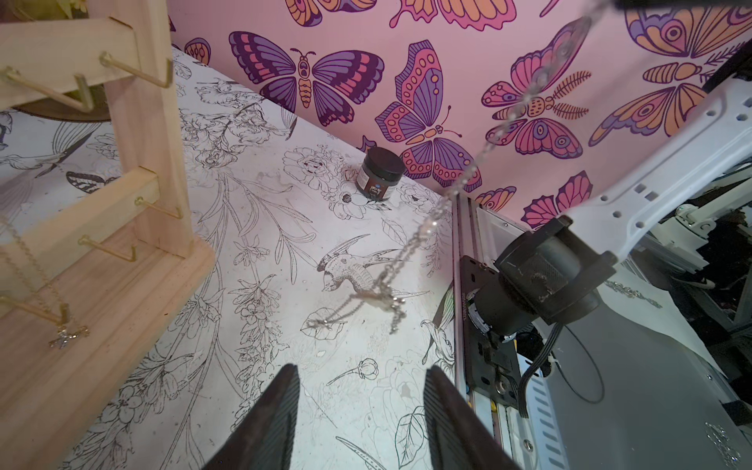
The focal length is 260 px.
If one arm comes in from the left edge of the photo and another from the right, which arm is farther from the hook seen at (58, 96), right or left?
Right.
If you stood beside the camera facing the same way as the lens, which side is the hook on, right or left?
Left.
